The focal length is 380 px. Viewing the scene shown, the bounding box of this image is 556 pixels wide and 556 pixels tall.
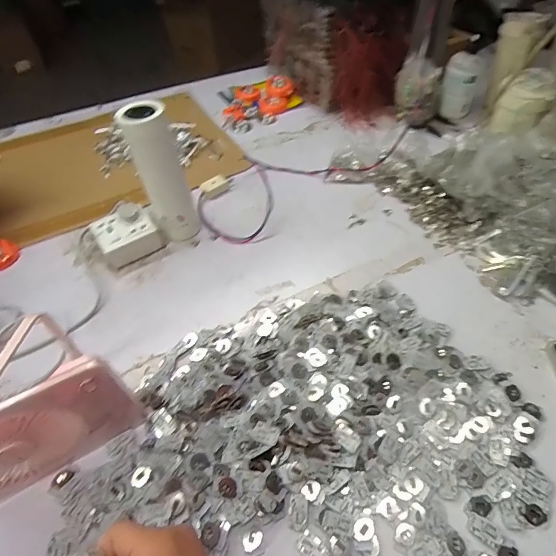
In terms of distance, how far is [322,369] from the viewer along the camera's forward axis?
0.46m

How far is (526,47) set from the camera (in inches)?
28.79

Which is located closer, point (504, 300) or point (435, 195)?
point (504, 300)

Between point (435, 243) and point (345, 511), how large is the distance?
0.41 metres

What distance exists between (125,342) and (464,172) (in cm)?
58.0

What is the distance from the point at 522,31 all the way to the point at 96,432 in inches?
39.49

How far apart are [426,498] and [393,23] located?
34.07 inches

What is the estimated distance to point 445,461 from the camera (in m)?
0.40

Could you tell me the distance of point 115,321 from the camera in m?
0.56

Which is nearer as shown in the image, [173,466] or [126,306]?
[173,466]

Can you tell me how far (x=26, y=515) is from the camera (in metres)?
0.44

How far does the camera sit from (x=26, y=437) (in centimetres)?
38.2

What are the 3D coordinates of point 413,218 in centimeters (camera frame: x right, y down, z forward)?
(23.6, -10.5, 64.7)

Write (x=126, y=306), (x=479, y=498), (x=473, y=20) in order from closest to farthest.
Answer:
(x=479, y=498)
(x=126, y=306)
(x=473, y=20)

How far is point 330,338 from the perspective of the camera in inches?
19.04

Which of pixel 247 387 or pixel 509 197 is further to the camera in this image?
pixel 509 197

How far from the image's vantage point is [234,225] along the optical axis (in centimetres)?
65.3

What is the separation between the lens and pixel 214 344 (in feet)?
1.68

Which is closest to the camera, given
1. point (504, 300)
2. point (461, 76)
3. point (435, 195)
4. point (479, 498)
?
point (479, 498)

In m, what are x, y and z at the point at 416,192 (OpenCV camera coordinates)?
(0.253, -0.156, 0.676)

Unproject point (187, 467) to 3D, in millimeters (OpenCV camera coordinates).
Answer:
(-93, 196, 412)

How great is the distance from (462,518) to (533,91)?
675 millimetres

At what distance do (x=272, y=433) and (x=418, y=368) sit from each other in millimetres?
188
